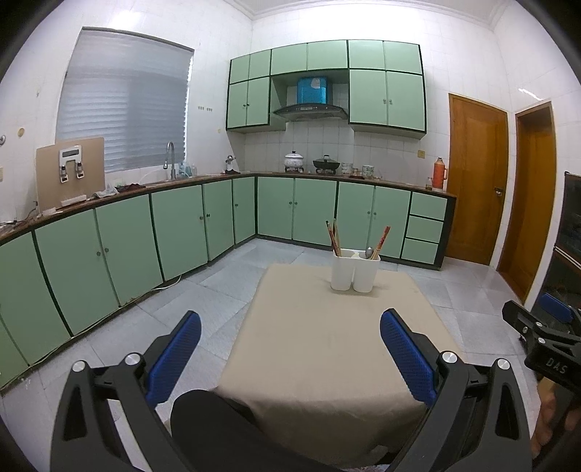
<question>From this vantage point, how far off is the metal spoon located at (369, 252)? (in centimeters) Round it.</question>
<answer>71 cm from the camera.</answer>
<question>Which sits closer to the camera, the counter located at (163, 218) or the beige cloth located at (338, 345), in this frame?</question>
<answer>It looks like the beige cloth is nearer.</answer>
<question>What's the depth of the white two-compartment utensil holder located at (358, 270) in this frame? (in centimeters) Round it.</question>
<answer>Somewhere near 68 cm.</answer>
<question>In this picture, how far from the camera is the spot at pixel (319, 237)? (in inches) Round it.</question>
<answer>The camera is 93 in from the spot at pixel (319, 237).</answer>
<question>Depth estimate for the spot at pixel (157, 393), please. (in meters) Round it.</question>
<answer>Depth: 0.06 m.</answer>
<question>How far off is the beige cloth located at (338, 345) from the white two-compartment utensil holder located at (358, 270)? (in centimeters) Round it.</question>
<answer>Approximately 27 cm.</answer>
